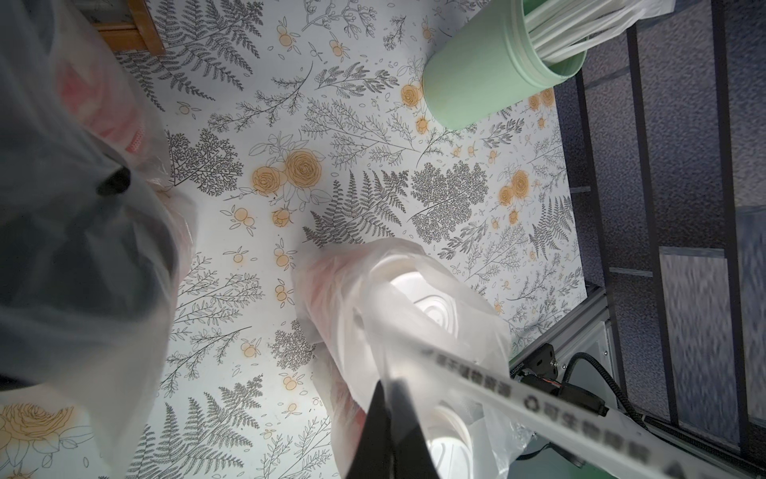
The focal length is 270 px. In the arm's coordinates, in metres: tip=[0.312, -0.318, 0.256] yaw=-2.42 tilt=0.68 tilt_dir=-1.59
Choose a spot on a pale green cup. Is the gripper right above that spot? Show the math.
Pale green cup: at (488, 70)
Spot straight below the gripper: (287, 289)
Gap right in the image ≈ 0.176 m
Gap up in the image ≈ 0.210 m
Image right, in the arm's axes = (cos(yaw), sin(yaw)) = (cos(-2.42), sin(-2.42)) = (-0.751, -0.661)
Image up, in the arm's axes = (-sin(yaw), cos(yaw)) = (0.661, -0.751)
Move = gap right × image right + gap up × image up = 0.176 × (-0.751, -0.661) + 0.210 × (0.661, -0.751) = (0.007, -0.274) m
Target = tip + move = (0.312, -0.318) + (0.007, -0.274) = (0.319, -0.592) m
Length of the move = √(0.007² + (-0.274)²) = 0.274 m
Lined up (within 0.02 m)? 0.274 ≥ 0.02, so no
